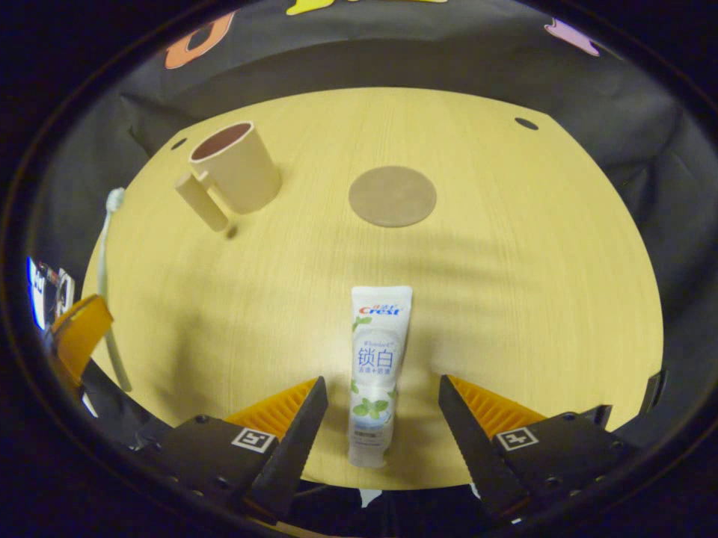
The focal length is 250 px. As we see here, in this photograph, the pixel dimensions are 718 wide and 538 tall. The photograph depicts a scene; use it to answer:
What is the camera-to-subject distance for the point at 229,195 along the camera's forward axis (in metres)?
0.233

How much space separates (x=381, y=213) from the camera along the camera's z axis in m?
0.236

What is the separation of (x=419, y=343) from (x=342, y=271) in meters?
0.097

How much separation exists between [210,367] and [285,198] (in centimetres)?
22.6

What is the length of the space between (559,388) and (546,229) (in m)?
0.197

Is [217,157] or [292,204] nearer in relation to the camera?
[217,157]

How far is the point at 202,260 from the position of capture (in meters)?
0.246

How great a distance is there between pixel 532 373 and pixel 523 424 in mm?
117

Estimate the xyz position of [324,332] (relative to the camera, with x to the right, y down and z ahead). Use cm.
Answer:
(-3.0, 6.0, 19.4)

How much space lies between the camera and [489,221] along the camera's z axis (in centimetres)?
22.0

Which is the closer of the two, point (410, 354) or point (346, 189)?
point (410, 354)

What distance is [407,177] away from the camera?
256 mm

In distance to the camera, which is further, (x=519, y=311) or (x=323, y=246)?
(x=323, y=246)

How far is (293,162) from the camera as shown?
0.294 m

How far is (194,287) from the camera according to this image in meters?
0.232

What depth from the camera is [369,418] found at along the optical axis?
14.3cm

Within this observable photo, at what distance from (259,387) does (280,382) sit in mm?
23

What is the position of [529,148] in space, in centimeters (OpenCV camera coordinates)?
(27.2, -23.2, 27.4)

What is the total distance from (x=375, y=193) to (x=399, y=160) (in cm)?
7.3

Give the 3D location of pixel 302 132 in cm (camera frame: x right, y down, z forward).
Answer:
(-9.9, -25.4, 33.1)

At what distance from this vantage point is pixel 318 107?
378 millimetres
